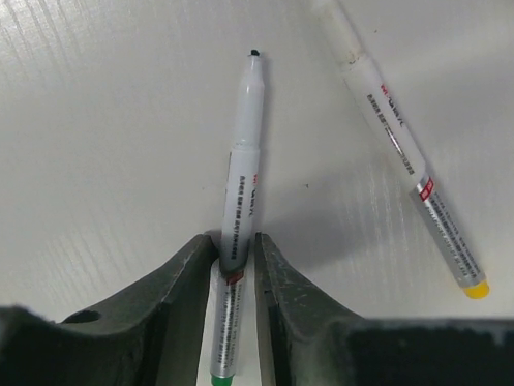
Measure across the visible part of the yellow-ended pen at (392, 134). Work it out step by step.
Actual size ≈ 1.0 cm
Edge pixels: (377, 143), (408, 127)
Apparent size = sqrt((408 - 377)^2 + (143 - 127)^2) = 35 px
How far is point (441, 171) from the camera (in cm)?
13.4
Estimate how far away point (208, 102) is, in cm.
12.7
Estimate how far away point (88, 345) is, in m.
0.046
